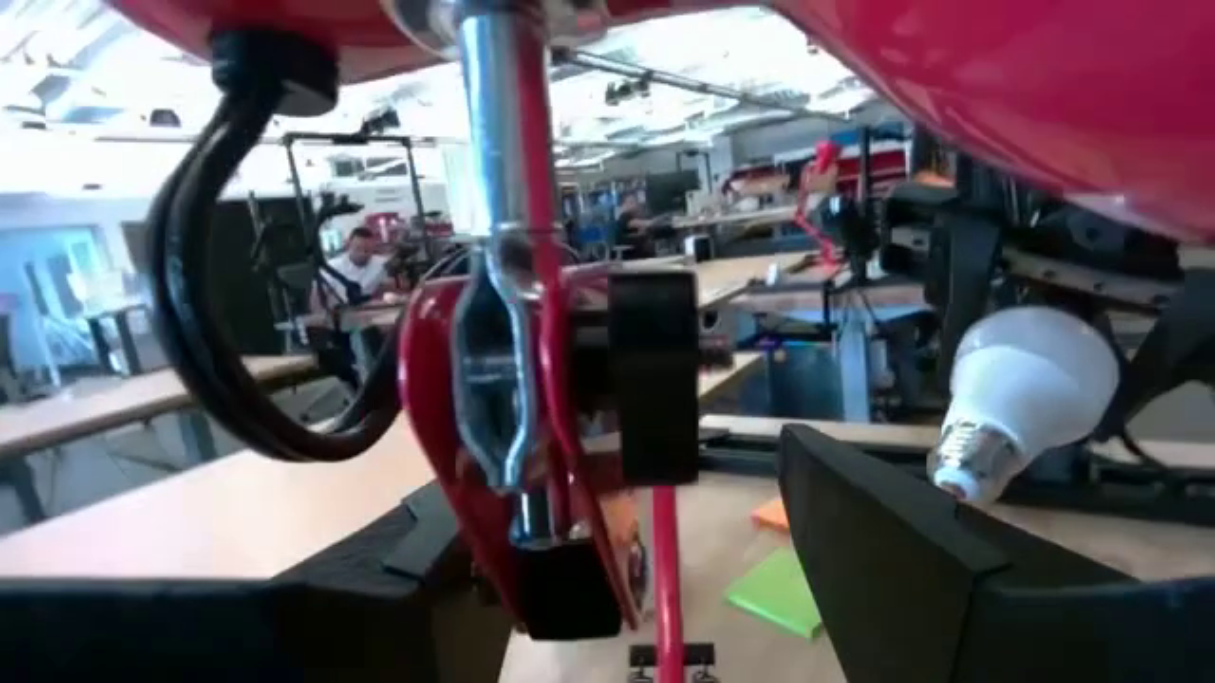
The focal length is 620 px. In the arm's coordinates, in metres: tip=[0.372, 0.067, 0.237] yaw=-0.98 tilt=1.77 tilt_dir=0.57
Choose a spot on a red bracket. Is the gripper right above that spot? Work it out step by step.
Red bracket: pixel (429, 389)
Where the gripper would land: below the picture
Error right in the picture ≈ -0.028 m
Error up in the picture ≈ -0.037 m, ignoring height (the point only appears above the landing spot because of the viewpoint)
Picture right, in the arm's axes = (cos(yaw), sin(yaw)) = (cos(-0.98), sin(-0.98)) = (0.557, -0.830)
Picture up, in the arm's axes = (-sin(yaw), cos(yaw)) = (0.830, 0.557)
Move = error right × picture right + error up × picture up = -0.028 × (0.557, -0.830) + (-0.037) × (0.830, 0.557) = (-0.046, 0.003) m
Goal = tip + move = (0.372, 0.067) + (-0.046, 0.003) = (0.326, 0.070) m
Distance to move = √((-0.046)² + 0.003²) = 0.046 m
Lined up (within 0.02 m)? 0.046 ≥ 0.02, so no
